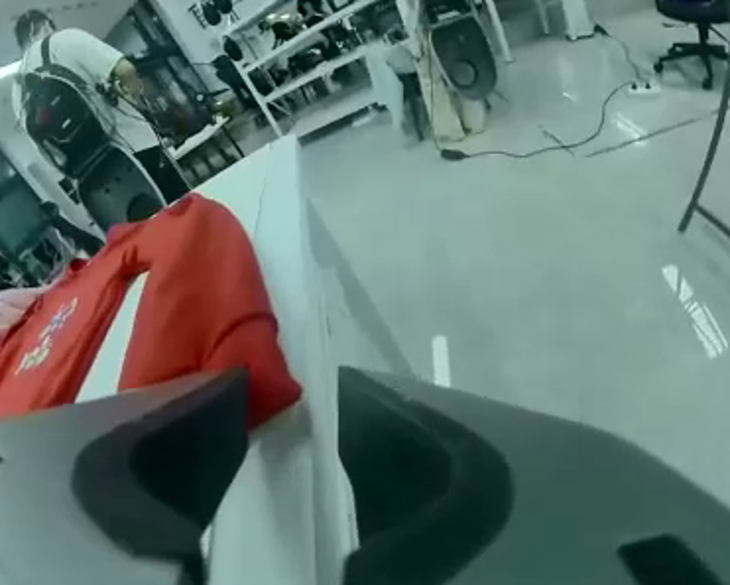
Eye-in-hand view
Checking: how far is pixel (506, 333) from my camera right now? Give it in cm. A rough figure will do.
92 centimeters.

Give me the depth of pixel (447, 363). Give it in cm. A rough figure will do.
95 centimeters.

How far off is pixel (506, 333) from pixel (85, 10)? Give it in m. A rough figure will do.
4.78 meters.

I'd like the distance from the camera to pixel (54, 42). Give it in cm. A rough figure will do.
46 centimeters.

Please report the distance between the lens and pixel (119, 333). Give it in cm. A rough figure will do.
22 centimeters.

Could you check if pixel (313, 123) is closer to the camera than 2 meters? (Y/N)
N.

